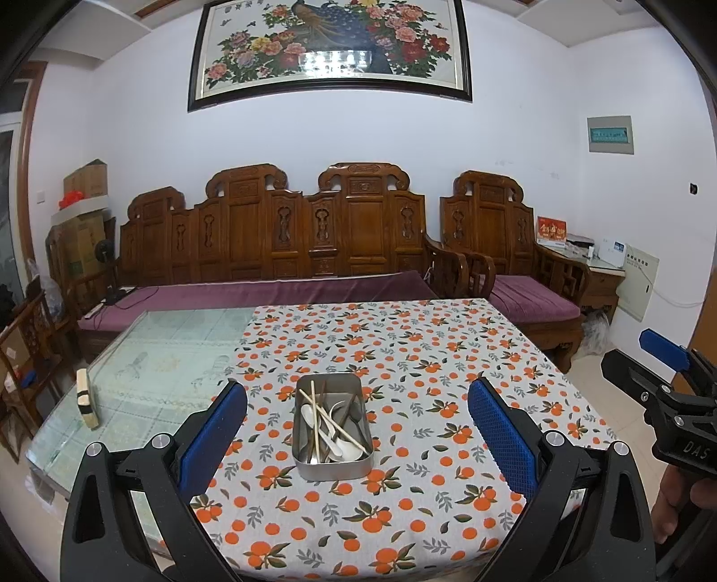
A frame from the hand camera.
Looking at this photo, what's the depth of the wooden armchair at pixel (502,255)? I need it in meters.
Looks like 1.594 meters.
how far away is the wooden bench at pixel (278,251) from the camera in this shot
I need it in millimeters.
Looks like 1515 millimeters.
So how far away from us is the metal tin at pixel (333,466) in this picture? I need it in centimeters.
About 34.4 centimeters.
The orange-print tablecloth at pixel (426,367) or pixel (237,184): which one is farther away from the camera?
Pixel (237,184) is the more distant one.
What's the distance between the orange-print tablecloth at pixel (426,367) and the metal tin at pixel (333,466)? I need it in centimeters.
Close to 35.4 centimeters.
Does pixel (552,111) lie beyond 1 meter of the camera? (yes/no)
yes
